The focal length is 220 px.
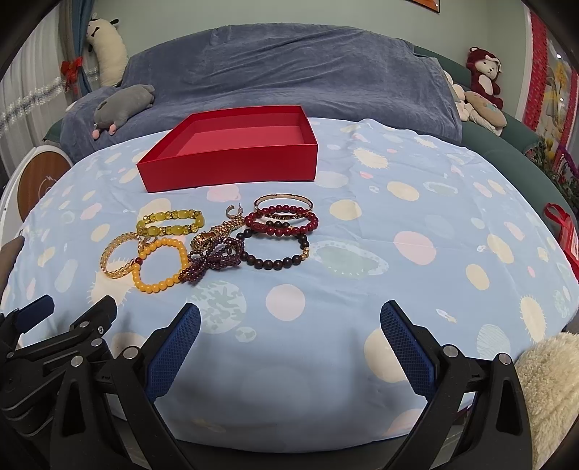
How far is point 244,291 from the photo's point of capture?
17.1cm

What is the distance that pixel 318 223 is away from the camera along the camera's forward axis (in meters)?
0.222

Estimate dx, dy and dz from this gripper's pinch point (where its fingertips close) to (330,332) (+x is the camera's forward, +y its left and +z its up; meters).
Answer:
(0.017, -0.026, -0.026)

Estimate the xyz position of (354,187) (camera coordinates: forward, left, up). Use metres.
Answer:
(0.270, -0.081, 0.071)

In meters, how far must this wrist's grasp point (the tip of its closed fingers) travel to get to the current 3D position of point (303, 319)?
0.032

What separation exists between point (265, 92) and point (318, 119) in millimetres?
662

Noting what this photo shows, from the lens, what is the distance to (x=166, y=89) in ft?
3.363

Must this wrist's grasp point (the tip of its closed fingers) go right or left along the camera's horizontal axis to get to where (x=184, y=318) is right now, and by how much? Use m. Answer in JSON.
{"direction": "left", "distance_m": 0.052}

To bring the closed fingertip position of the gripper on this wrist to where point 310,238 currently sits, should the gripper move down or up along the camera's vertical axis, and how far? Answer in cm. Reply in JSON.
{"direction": "up", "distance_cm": 4.1}

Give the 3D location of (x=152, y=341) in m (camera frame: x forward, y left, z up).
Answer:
(0.073, 0.057, -0.040)

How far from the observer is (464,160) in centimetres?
38.6

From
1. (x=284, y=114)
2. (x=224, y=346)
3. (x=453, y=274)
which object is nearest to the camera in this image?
(x=224, y=346)

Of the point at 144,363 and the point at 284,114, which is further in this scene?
the point at 284,114

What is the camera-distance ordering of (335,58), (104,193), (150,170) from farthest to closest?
(335,58), (104,193), (150,170)

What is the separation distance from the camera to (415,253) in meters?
0.196

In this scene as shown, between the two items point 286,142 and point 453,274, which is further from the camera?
point 286,142

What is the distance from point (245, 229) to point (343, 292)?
0.108m

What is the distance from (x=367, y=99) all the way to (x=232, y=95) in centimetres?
66.1

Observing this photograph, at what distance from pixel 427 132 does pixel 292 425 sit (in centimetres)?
121.3

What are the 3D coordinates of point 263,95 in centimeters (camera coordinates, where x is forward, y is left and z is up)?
(87.1, 12.8, 68.2)

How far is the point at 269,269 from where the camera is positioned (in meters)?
0.185

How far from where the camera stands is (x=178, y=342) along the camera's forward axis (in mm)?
85

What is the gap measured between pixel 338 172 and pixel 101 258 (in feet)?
1.059

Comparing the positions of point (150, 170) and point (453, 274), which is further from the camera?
point (150, 170)

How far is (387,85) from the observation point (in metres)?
0.981

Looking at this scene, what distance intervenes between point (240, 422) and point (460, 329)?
178 mm

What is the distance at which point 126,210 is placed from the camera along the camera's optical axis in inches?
9.66
